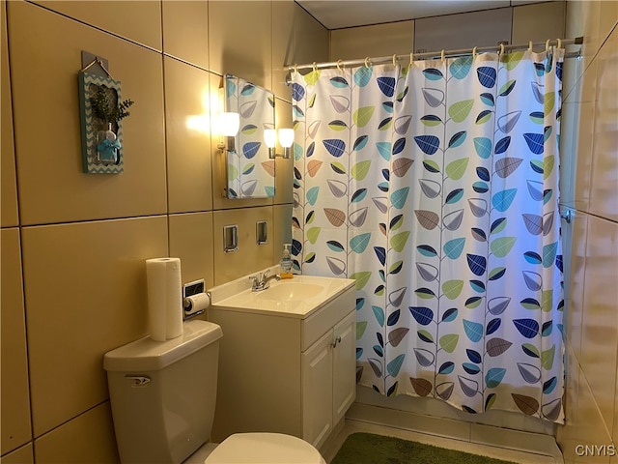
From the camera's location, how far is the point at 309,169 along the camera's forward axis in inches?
102

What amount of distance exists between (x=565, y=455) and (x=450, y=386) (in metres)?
0.59

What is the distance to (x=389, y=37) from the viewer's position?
298 centimetres

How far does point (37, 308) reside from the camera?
1251 mm

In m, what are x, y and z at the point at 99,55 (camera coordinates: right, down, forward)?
(-0.64, -0.54, 1.42)

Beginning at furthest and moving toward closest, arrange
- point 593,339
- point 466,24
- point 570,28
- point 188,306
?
point 466,24
point 570,28
point 188,306
point 593,339

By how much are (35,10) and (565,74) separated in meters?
2.30

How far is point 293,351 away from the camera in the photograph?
189 centimetres

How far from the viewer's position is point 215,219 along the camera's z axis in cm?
203

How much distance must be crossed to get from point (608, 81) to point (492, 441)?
6.34 ft

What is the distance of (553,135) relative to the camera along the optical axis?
216cm

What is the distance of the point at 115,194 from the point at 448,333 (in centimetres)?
178

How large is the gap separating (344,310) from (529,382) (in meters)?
1.01

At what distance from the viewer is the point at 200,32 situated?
6.18ft

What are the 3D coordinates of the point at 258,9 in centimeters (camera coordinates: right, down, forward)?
(-25, -110, 230)

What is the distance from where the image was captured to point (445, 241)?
239 centimetres

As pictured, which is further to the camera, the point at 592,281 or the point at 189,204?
the point at 189,204

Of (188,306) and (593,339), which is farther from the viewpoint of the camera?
(188,306)

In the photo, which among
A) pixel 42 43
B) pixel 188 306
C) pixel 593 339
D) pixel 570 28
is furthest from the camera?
pixel 570 28

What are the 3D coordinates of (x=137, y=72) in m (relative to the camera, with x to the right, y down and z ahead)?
(-0.58, -0.54, 1.57)

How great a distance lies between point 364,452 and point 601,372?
54.1 inches

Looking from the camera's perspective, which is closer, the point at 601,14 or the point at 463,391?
the point at 601,14

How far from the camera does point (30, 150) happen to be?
48.1 inches
